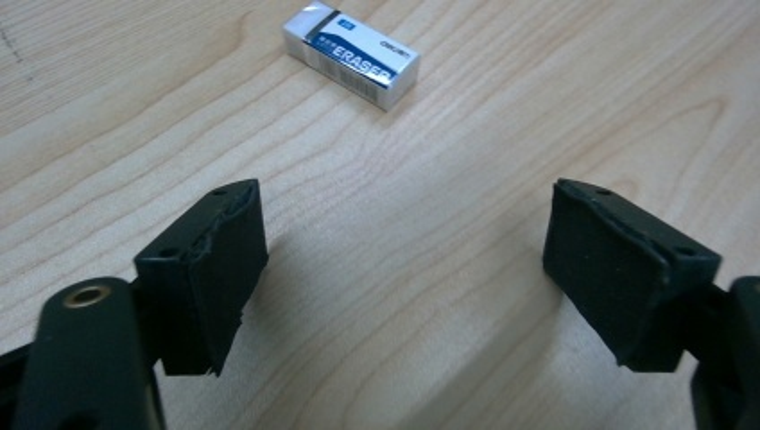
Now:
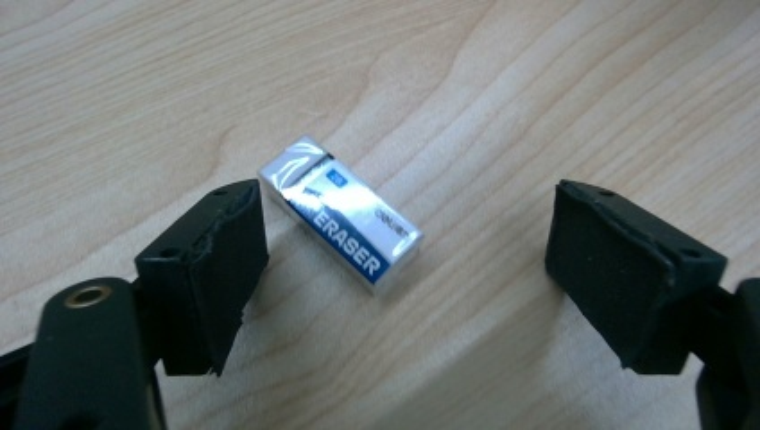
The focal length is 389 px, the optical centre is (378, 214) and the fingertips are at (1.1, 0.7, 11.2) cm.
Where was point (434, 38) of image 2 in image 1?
out of view
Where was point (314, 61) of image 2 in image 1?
out of view
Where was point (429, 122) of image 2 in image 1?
out of view
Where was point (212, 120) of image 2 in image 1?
[230, 9]
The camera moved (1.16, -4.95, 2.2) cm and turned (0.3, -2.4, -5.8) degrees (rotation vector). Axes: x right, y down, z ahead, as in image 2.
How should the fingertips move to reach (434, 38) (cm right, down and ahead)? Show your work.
Same point in image 1: out of view, so can't triangulate
Depth ≈ 13.6 cm
Right of the camera = (x - centre x) · depth / focal length = (434 - 378) · 13.6 / 389 = 2.0 cm
Down from the camera = (y - centre y) · depth / focal length = (38 - 214) · 13.6 / 389 = -6.2 cm
From the fingertips = (right, down, depth) - fingertips = (2.0, -6.2, 13.6) - (1.1, 0.7, 11.2) = (0.9, -6.9, 2.4) cm
Between the fingers? no
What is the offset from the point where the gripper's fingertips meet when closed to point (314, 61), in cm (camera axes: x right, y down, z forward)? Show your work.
Same point in image 1: out of view, so can't triangulate
Depth ≈ 13.1 cm
Right of the camera = (x - centre x) · depth / focal length = (314 - 378) · 13.1 / 389 = -2.2 cm
Down from the camera = (y - centre y) · depth / focal length = (61 - 214) · 13.1 / 389 = -5.2 cm
From the fingertips = (right, down, depth) - fingertips = (-2.2, -5.2, 13.1) - (1.1, 0.7, 11.2) = (-3.3, -5.9, 1.9) cm
Between the fingers? no
